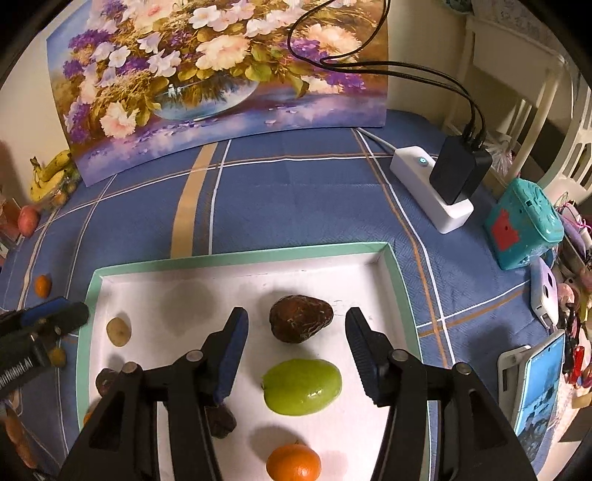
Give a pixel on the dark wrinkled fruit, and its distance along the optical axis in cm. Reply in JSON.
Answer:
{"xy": [300, 322], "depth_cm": 14.3}

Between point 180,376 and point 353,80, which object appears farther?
point 353,80

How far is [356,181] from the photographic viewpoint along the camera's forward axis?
24.6 centimetres

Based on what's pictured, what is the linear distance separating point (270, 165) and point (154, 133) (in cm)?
21.3

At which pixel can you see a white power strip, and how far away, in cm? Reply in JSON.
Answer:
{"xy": [429, 185], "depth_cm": 20.7}

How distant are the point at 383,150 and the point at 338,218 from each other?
0.497ft

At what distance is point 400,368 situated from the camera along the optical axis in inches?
2.51

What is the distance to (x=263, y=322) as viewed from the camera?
0.171 metres

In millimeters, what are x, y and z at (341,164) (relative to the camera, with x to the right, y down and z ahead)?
(58, -111, 263)

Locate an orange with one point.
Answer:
[293,462]

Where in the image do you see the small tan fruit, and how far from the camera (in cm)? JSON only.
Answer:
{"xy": [118, 330], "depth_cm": 14.8}

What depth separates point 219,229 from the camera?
0.704 feet

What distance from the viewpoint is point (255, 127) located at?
0.301 m

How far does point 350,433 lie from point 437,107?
0.560 m

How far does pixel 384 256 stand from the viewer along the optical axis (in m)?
0.173

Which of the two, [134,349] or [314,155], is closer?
[134,349]

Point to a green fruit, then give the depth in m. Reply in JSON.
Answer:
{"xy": [302, 386], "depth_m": 0.115}

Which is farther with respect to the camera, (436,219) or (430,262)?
(436,219)

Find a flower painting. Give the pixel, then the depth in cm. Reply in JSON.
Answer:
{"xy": [221, 74], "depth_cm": 23.0}

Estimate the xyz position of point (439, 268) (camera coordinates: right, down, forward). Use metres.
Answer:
(0.137, 0.014, 0.185)

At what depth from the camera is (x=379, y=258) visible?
18.1cm

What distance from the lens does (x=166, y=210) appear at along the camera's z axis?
0.235m

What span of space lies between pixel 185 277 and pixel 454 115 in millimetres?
551
